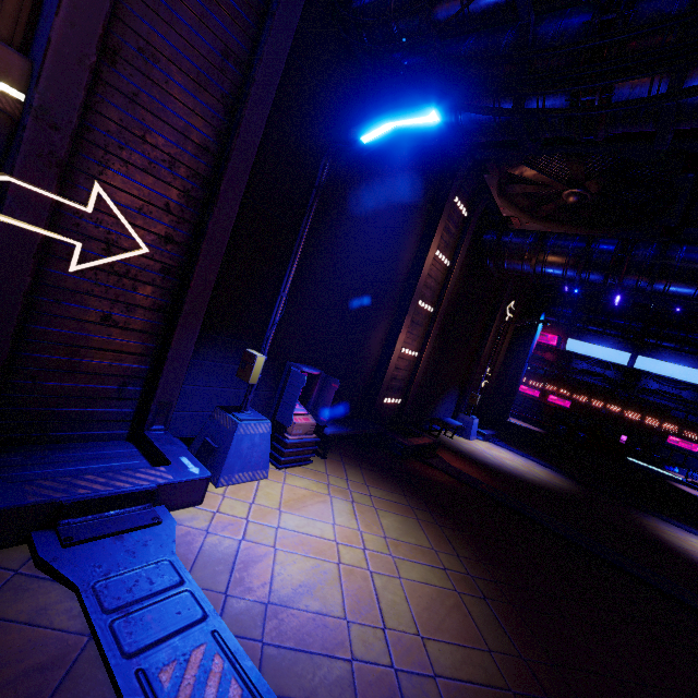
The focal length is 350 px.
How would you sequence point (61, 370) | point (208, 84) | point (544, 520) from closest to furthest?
point (61, 370)
point (208, 84)
point (544, 520)

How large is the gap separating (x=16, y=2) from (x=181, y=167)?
2.17m

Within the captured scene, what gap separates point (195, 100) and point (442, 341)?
11495 mm

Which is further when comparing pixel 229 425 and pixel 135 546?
pixel 229 425

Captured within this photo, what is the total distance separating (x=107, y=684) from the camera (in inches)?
99.4

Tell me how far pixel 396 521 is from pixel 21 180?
23.0 ft

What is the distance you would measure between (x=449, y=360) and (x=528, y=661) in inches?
472

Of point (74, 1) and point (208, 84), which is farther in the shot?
point (208, 84)

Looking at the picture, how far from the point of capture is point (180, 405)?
20.5 feet

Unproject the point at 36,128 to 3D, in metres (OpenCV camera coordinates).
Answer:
(-3.27, -2.31, 3.65)

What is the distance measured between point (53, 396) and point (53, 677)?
330 cm

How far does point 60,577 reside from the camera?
3.13m

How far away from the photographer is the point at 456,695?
3.37 meters

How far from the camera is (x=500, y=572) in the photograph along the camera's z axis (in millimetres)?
5816

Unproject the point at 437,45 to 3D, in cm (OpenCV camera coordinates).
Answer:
(152, -520, 597)

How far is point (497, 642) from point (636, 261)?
39.3ft

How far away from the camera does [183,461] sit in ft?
16.4

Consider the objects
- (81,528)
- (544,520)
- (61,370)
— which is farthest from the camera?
(544,520)

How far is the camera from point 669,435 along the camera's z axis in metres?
36.9

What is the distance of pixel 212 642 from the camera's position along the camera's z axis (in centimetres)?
299

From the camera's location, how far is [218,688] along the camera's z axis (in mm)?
2670

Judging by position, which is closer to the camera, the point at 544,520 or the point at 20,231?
the point at 20,231

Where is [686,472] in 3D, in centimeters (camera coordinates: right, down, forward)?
(3237, 1187, 3347)
